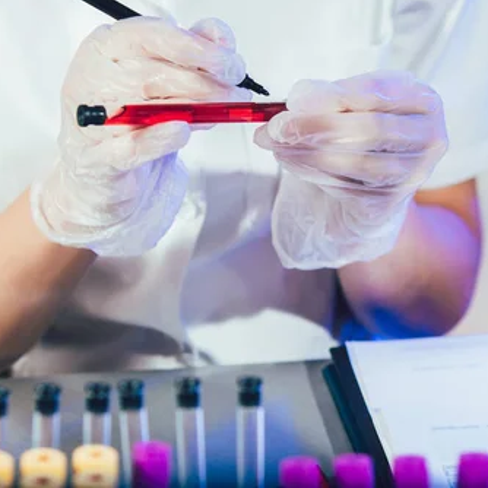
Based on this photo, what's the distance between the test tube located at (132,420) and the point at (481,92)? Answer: 40.1 cm
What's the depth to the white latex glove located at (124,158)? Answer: 91.9 cm
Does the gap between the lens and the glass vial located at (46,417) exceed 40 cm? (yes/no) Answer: yes
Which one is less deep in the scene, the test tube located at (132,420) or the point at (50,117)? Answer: the test tube located at (132,420)
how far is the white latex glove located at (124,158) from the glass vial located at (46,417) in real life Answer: 14.9 cm
